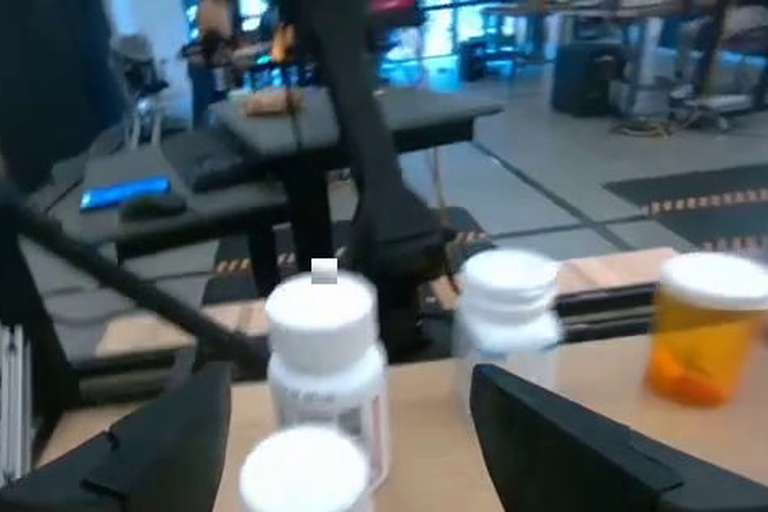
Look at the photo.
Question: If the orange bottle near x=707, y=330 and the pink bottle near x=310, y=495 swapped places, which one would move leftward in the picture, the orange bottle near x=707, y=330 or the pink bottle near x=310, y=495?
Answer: the orange bottle

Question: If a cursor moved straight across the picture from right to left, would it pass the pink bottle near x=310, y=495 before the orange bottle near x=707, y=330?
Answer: no

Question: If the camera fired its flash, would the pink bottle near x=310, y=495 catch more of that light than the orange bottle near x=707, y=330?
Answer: yes

